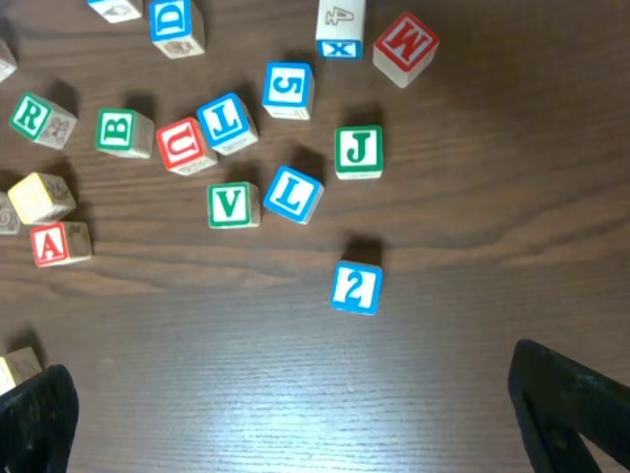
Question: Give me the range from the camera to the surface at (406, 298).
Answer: That's 30.5cm.

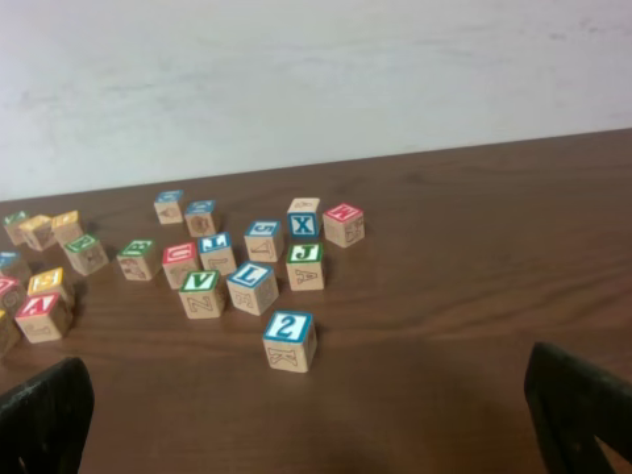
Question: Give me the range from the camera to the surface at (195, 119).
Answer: That's 58.4cm.

